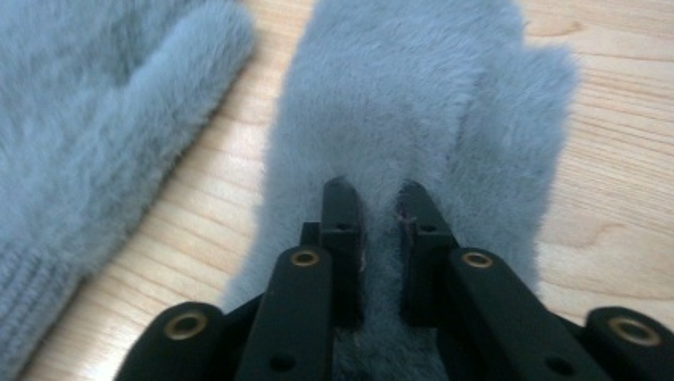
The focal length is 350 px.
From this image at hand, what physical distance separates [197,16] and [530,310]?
0.477 feet

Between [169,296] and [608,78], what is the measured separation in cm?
19.7

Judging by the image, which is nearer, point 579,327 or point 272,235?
point 579,327

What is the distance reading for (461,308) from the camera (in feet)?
0.21

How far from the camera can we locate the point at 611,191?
0.13m

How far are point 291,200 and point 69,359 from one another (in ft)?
0.28

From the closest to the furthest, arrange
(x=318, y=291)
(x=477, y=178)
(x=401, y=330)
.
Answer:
1. (x=318, y=291)
2. (x=401, y=330)
3. (x=477, y=178)

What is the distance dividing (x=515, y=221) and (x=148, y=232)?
123 mm

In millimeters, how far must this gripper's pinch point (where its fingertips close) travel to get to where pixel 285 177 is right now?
28

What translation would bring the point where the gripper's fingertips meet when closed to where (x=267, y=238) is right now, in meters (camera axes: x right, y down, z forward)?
(-0.030, 0.009, -0.006)

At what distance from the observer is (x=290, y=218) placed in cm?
10.4

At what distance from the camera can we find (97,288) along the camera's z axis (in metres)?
0.12

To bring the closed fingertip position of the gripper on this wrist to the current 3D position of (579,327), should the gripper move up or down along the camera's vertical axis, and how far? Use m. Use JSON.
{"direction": "down", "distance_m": 0.018}

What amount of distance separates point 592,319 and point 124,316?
0.412ft

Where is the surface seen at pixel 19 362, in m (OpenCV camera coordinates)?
(-0.091, 0.050, 0.099)

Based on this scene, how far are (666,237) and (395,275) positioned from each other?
0.11 m

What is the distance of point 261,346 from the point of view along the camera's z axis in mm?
49

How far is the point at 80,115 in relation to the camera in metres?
0.11

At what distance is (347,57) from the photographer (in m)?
0.14

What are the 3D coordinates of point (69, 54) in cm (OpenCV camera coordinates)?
(-9.3, -4.7, 11.9)

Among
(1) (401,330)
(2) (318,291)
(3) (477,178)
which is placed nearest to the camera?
(2) (318,291)

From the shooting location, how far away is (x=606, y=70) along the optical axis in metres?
0.15

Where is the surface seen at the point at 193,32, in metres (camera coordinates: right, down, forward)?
(-0.055, -0.060, 0.131)

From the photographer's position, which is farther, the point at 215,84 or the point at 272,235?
the point at 215,84

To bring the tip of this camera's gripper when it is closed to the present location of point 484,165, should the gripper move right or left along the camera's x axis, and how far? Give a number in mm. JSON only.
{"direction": "right", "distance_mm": 40}

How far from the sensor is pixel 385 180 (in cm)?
10.6

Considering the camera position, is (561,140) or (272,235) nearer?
(272,235)
